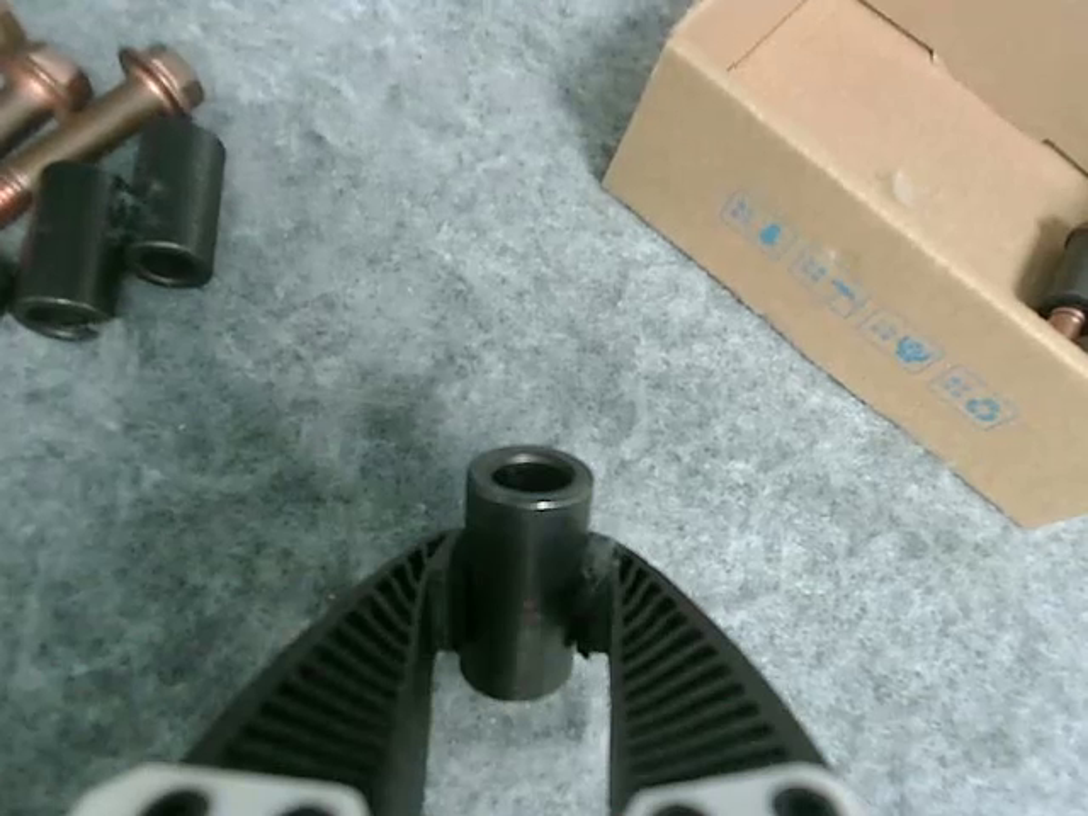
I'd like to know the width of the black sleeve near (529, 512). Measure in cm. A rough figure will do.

It's about 2 cm across.

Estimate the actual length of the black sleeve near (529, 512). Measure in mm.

I'd say 40 mm.

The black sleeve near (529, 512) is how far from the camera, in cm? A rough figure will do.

The depth is 11 cm.

